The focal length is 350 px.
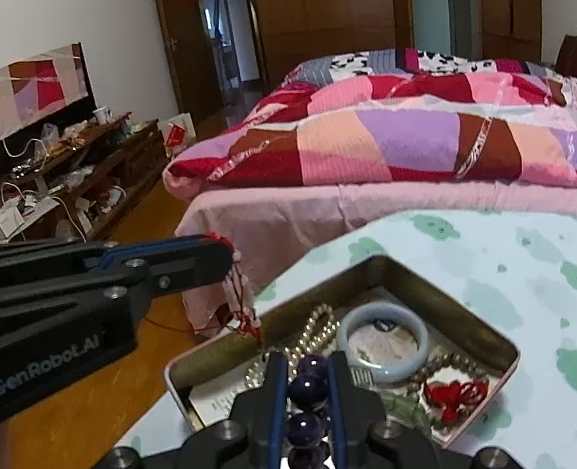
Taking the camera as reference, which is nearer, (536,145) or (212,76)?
(536,145)

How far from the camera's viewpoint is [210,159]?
35.45 inches

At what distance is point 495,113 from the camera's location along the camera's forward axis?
851 mm

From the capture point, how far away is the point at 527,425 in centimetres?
18.0

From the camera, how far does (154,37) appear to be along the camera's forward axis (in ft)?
8.847

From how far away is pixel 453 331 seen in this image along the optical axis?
24.7cm

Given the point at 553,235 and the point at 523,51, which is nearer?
the point at 553,235

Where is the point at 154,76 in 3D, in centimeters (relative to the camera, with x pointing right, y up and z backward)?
(-120.6, 145.3, -278.7)

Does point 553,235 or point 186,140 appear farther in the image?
point 186,140

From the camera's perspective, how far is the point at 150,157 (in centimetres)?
218.4

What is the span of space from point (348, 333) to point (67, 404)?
114.1cm

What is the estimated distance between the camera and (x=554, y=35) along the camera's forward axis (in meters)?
2.063

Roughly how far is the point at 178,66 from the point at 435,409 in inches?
142.51

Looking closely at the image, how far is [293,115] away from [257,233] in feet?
1.468

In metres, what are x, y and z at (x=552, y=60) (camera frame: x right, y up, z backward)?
(2.338, 1.674, -2.214)

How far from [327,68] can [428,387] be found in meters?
1.727

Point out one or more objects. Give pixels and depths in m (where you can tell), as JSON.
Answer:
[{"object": "pearl strand", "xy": [315, 331]}, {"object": "red knot charm", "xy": [454, 393], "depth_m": 0.202}, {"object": "dark purple bead bracelet", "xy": [307, 429]}, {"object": "metal tin", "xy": [479, 335], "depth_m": 0.222}, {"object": "red-string beaded bracelet", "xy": [242, 303]}, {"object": "pale jade bangle", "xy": [414, 361]}]

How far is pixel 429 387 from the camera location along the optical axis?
0.720 feet
